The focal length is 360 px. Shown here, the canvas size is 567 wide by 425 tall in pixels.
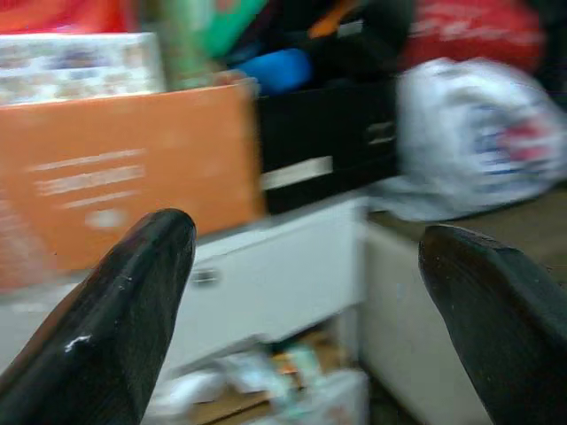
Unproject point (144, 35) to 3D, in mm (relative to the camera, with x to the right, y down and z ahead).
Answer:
(-124, -154, 314)

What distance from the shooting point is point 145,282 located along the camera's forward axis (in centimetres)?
6.7

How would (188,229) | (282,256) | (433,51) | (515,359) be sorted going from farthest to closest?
(433,51), (282,256), (188,229), (515,359)

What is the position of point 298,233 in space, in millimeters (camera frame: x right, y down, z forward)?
(14, 25, 426)

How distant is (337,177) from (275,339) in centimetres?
21.6

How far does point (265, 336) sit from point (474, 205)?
1.043 feet

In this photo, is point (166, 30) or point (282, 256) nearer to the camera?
point (166, 30)

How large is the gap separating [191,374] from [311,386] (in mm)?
167

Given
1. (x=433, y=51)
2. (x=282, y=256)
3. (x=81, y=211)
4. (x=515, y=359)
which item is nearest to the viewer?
(x=515, y=359)

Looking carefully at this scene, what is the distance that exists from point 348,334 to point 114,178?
15.74 inches

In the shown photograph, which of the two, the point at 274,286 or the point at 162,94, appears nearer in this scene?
the point at 162,94

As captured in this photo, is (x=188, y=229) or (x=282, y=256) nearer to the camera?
(x=188, y=229)

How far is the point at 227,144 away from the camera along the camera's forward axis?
0.34 metres

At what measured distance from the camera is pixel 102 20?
1.011ft

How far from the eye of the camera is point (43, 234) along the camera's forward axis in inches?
11.17

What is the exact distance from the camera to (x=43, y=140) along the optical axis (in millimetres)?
267

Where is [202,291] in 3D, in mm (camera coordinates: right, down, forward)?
(-89, 84, 384)

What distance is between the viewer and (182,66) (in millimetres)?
316

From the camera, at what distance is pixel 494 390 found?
0.07 m

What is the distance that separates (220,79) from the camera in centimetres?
34.7

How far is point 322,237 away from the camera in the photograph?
17.64 inches

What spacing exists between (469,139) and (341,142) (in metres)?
0.19

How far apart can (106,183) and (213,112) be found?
0.11m
